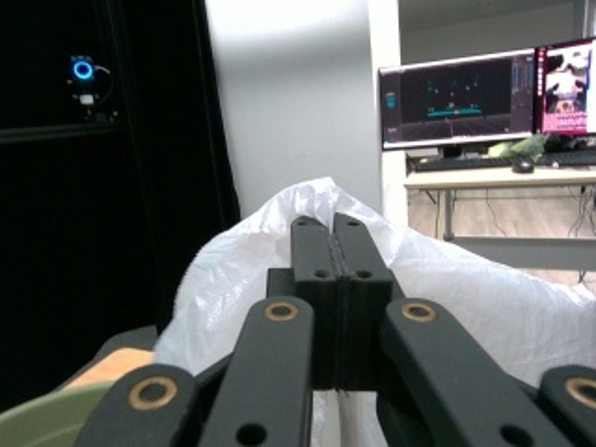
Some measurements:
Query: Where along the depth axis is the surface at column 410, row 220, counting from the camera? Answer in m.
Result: Approximately 3.424 m
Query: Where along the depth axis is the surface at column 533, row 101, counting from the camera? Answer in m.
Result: Approximately 1.606 m
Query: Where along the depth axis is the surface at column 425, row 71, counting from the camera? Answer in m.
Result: Approximately 1.674 m
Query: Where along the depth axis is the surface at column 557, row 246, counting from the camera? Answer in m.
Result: Approximately 1.691 m
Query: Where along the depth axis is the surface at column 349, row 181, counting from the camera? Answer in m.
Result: Approximately 1.842 m
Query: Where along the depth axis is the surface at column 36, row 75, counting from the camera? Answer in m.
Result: Approximately 1.281 m
